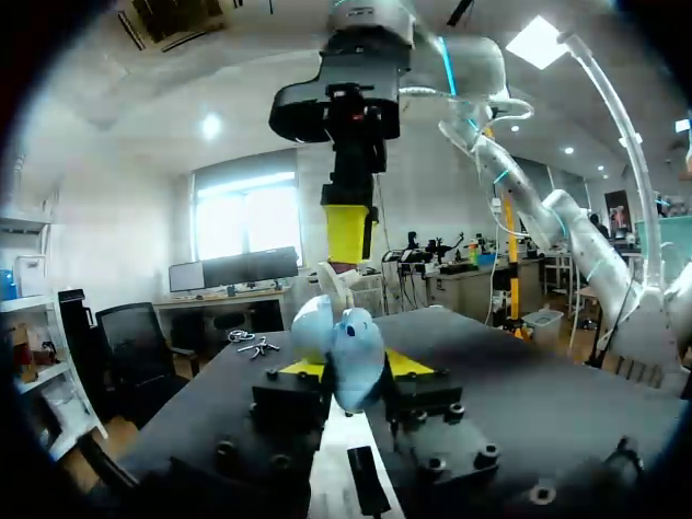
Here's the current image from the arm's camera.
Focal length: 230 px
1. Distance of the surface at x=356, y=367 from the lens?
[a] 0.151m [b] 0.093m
b
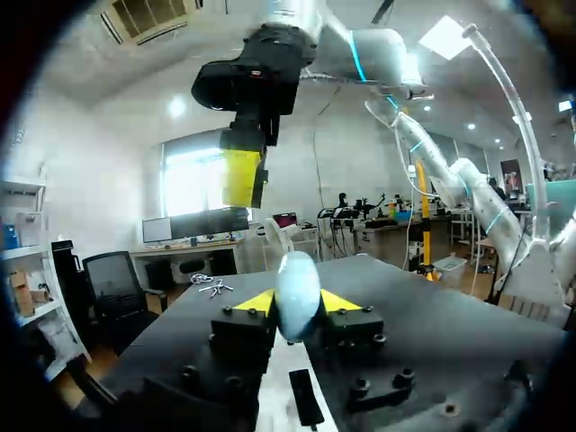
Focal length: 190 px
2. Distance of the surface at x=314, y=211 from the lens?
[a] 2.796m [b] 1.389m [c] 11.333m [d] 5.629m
a
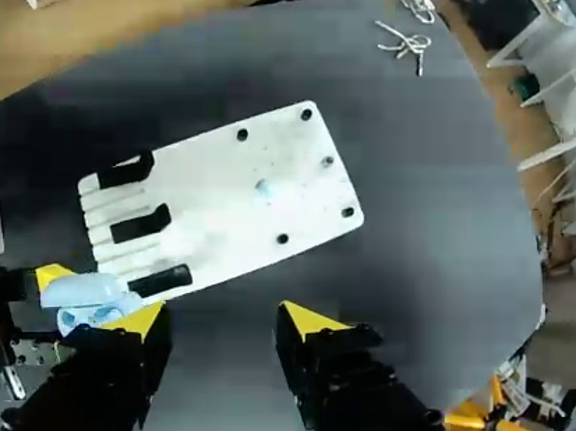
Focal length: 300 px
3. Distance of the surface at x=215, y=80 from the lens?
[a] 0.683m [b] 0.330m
b
